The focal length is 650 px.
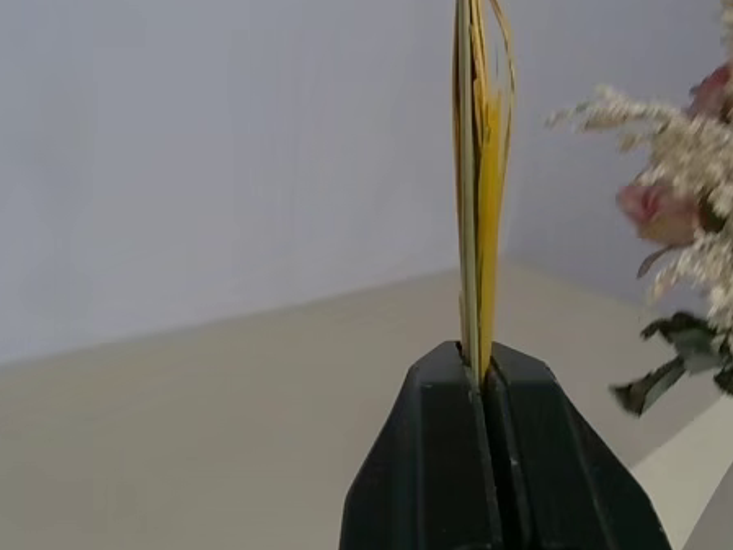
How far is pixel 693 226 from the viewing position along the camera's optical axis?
20.6 centimetres

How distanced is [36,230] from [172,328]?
0.15 m

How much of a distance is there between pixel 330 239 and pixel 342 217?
1.06 inches

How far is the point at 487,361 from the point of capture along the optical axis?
82mm

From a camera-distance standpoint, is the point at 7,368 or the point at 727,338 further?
the point at 7,368

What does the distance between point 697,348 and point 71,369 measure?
0.48m

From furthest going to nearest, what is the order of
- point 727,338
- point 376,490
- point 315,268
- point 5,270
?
point 315,268
point 5,270
point 727,338
point 376,490

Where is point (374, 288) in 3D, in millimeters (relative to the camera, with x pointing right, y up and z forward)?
(11, -17, 790)

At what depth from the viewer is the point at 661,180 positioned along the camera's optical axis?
8.29 inches

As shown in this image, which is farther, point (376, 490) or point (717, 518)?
point (717, 518)

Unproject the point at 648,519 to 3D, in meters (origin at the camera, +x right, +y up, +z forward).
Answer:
(0.029, -0.025, 0.062)

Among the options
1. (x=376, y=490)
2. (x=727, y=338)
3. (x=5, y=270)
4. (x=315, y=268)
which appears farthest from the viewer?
(x=315, y=268)

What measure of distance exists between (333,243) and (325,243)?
1.1 cm

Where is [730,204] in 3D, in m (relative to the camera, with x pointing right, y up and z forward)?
(0.115, 0.022, 0.197)

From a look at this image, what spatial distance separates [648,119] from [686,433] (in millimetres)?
407

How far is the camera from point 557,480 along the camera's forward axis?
0.06 metres

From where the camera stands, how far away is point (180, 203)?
1.913ft

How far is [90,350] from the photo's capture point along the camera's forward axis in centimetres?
56.5

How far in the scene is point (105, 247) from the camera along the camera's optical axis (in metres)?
0.55

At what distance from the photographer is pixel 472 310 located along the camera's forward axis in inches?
3.25

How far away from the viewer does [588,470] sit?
0.07m

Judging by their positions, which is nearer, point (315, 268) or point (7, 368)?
point (7, 368)

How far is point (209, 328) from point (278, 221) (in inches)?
5.02
